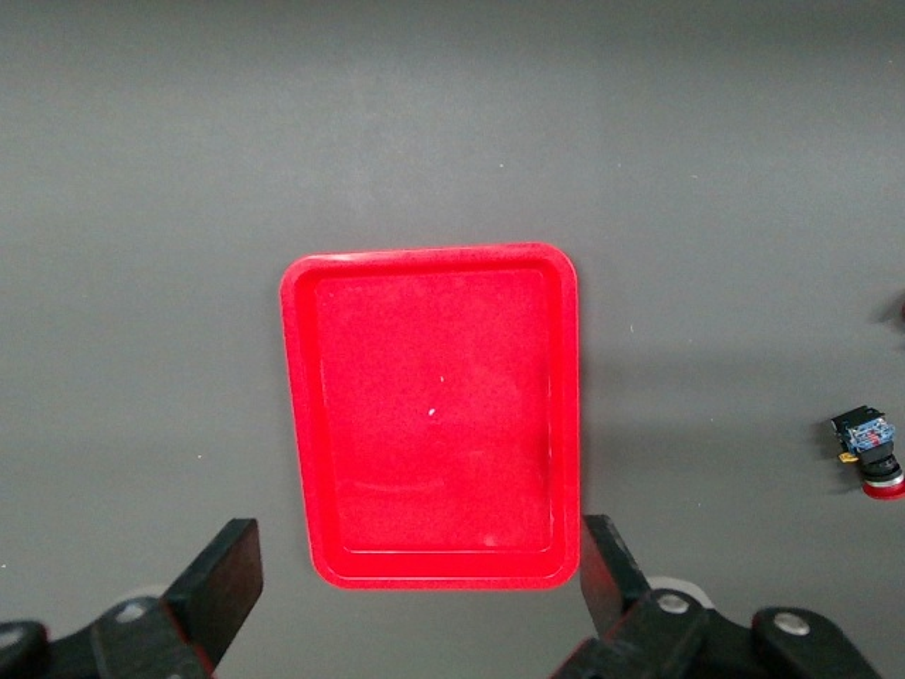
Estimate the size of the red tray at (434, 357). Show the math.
True size ≈ 33.1 cm
Edge pixels: (427, 249), (435, 587)
Size in the image = sqrt((435 - 427)^2 + (587 - 249)^2) = 338 px
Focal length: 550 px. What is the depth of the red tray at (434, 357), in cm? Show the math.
Depth = focal length * true size / size in the image = 550 * 33.1 / 338 = 53.9 cm
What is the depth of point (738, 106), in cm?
46.1
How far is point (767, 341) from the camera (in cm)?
49.8
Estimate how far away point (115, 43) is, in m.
0.49
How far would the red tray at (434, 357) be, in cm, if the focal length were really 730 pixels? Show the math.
Depth = focal length * true size / size in the image = 730 * 33.1 / 338 = 71.5 cm
